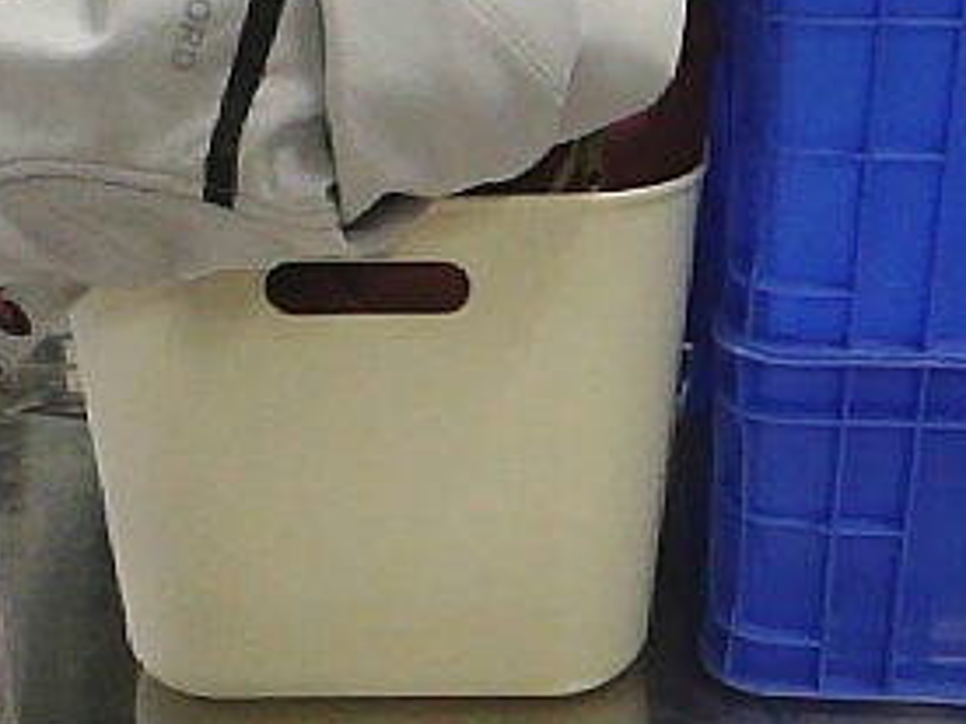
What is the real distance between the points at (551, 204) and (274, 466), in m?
0.152
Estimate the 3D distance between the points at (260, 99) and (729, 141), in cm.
21.9
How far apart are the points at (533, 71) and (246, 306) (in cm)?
16.2
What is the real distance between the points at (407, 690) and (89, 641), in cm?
16.4
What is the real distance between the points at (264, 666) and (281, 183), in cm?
25.9
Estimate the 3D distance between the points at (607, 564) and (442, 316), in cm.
12.9
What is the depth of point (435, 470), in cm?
67.8
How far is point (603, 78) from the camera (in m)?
0.562
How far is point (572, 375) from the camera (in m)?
0.661
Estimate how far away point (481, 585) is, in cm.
70.2
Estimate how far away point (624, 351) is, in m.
0.662
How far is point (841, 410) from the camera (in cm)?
67.5
